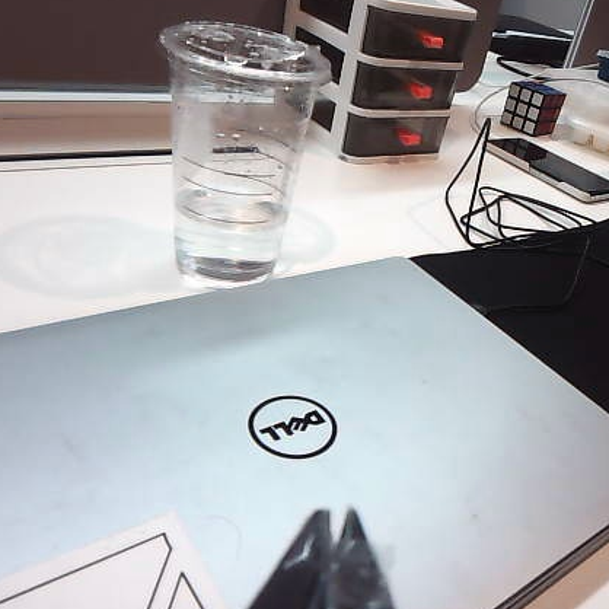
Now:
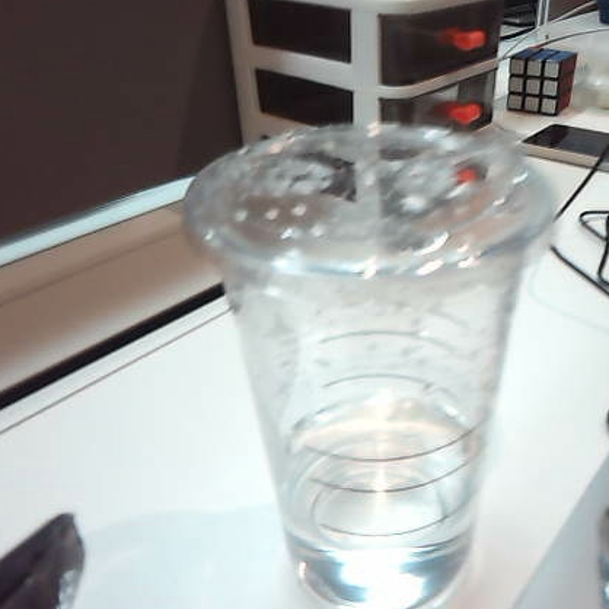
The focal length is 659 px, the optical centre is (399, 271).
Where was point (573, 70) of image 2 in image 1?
[559, 107]
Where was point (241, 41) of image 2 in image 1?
[292, 5]
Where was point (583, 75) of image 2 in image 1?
[568, 113]
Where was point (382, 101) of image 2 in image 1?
[358, 63]
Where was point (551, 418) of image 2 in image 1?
[363, 258]
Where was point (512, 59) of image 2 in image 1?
[512, 84]
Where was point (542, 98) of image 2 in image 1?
[526, 120]
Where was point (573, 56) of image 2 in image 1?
[560, 94]
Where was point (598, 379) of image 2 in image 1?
[408, 254]
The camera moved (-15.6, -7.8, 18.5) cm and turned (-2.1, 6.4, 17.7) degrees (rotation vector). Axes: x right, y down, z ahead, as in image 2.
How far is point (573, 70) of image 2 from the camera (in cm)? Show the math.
Same point in image 1: (559, 107)
Lens distortion: small
Without the rotation = (559, 107) rotated by (2.1, -6.4, -17.7) degrees = (425, 55)
Parallax in x = 425 − 573 = -148 px
Pixels from centre = 425 − 399 = 26 px
Depth = (focal length × move right − pixels from centre × move ahead) / parallax = (659 × (-15.6) − 26 × 18.5) / (-148) = (-10280.4 − 481) / (-148) = -10761.4 / (-148) = 72.7 cm
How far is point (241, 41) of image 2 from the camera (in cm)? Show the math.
Same point in image 1: (292, 5)
Lens distortion: small
Without the rotation = (292, 5) rotated by (2.1, -6.4, -17.7) degrees = (129, 27)
Parallax in x = 129 − 241 = -112 px
Pixels from centre = 129 − 399 = -270 px
Depth = (focal length × move right − pixels from centre × move ahead) / parallax = (659 × (-15.6) − (-270) × 18.5) / (-112) = (-10280.4 − (-4995)) / (-112) = -5285.4 / (-112) = 47.2 cm
